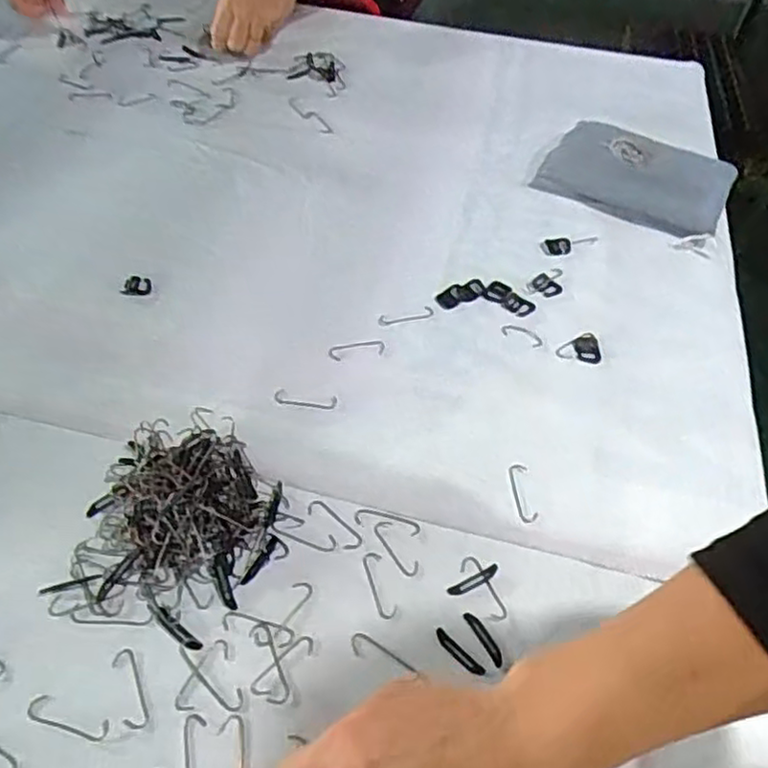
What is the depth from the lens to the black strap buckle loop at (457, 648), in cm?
38.8
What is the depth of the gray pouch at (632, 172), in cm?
67.5
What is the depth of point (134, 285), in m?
0.549
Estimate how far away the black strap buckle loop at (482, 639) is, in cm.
39.4
